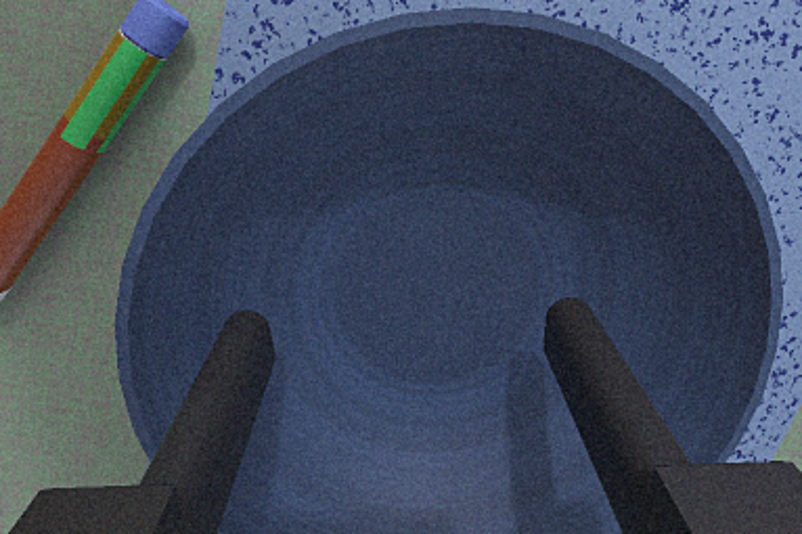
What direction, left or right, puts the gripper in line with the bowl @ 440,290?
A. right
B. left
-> A
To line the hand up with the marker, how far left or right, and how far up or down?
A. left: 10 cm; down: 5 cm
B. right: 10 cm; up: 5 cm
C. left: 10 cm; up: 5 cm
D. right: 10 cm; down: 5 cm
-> C
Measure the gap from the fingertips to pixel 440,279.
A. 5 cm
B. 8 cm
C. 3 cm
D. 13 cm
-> C
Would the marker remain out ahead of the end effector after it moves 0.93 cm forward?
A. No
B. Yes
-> B
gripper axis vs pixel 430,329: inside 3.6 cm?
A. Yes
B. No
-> A
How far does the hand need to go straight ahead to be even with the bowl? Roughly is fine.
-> 3 cm
